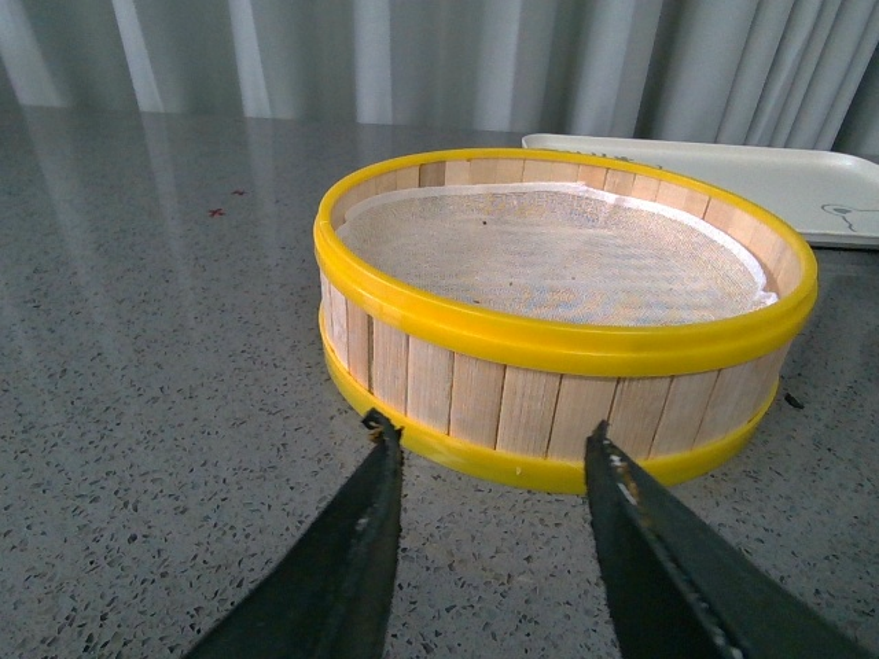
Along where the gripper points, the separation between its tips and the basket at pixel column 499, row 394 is seven centimetres.
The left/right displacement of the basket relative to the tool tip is one centimetre right.
